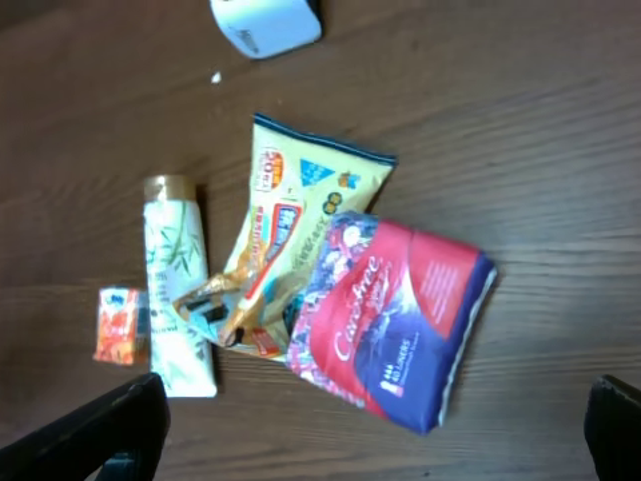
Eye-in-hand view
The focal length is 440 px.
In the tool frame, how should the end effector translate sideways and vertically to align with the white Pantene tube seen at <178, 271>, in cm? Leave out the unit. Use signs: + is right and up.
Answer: (-18.8, -12.7)
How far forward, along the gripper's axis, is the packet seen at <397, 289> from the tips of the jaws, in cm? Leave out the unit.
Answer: 18.9
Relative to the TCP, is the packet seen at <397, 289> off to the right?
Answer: yep
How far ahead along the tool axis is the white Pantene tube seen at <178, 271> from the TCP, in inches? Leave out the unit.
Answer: 11.3
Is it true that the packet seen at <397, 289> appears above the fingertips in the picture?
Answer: yep
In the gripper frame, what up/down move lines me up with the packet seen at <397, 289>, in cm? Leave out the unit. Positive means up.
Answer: -8.6
